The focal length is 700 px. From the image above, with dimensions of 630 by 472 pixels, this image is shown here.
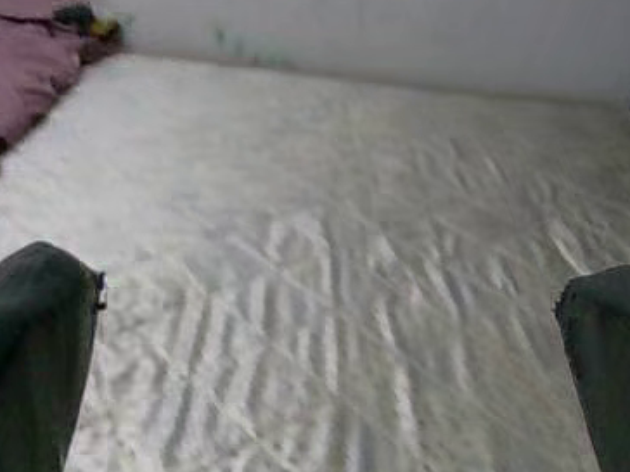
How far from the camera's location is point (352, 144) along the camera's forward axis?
1103mm

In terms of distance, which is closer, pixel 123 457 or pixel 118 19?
pixel 123 457

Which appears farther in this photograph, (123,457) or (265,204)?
(265,204)

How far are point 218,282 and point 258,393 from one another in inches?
6.57

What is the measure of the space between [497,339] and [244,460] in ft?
1.028

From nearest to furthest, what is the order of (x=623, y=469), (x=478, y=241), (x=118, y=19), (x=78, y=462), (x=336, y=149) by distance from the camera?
(x=623, y=469), (x=78, y=462), (x=478, y=241), (x=336, y=149), (x=118, y=19)

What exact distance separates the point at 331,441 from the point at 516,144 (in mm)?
750

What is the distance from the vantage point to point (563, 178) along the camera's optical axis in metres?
1.094

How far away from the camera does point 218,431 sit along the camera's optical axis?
1.875 feet

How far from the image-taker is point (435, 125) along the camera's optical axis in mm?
1207

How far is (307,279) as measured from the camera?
776 mm

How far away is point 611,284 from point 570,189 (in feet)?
3.361

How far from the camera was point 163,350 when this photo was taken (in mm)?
647

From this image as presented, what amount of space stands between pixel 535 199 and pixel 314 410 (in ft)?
1.822

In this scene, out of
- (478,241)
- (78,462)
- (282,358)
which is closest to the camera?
(78,462)

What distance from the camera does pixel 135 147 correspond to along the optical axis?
0.995 metres

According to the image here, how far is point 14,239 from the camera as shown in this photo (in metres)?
0.767

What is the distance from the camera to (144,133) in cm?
103.8

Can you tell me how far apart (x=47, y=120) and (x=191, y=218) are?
1.136 ft

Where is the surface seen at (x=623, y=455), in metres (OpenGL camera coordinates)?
(0.038, -0.027, -0.089)

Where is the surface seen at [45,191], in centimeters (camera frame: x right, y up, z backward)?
(-33.7, 5.5, -86.2)

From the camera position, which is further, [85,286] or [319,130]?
[319,130]

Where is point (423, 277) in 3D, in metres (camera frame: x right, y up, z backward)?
(0.122, -0.048, -0.813)
